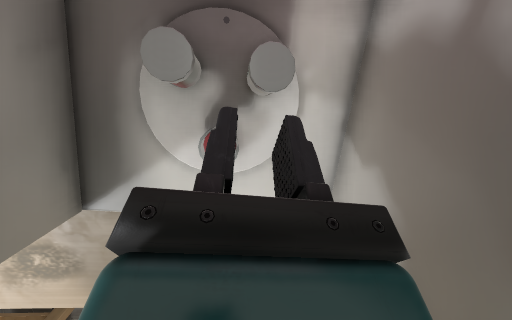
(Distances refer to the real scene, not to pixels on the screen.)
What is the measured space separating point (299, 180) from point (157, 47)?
140 mm

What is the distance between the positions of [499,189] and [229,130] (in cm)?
13.7

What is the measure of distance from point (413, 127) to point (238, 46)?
16.4cm

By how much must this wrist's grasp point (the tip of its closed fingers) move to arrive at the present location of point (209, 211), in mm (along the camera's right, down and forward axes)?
(-16, 35, -68)

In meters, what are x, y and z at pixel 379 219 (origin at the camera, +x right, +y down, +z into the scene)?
(0.046, 0.022, 0.072)

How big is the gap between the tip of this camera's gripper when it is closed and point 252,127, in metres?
0.08

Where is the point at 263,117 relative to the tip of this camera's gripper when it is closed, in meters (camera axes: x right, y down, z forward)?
(0.007, -0.027, 0.073)

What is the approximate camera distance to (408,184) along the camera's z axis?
0.14 meters

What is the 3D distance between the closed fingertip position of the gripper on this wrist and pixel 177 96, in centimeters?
10.8

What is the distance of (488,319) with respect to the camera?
0.09 meters

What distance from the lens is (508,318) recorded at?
3.43 inches

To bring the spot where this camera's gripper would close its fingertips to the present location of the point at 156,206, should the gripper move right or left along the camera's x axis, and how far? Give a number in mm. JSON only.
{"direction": "left", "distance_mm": 32}

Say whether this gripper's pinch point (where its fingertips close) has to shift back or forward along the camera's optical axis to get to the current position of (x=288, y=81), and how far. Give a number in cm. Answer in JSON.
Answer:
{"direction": "forward", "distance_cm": 2.5}

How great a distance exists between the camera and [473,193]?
10.4 cm

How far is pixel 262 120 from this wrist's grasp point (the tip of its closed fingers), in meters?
0.08

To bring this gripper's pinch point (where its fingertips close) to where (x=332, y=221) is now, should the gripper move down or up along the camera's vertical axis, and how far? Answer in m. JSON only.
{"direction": "down", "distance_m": 0.039}

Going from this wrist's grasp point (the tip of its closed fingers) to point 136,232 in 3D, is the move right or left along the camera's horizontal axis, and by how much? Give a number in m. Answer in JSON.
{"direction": "left", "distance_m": 0.035}

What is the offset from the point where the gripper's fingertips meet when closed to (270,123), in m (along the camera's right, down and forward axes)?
(0.015, -0.021, 0.076)

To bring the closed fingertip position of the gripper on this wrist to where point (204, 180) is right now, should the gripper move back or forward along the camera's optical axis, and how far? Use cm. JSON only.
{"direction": "back", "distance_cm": 5.4}

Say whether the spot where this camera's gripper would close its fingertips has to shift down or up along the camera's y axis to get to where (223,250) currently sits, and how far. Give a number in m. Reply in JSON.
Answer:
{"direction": "down", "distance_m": 0.044}
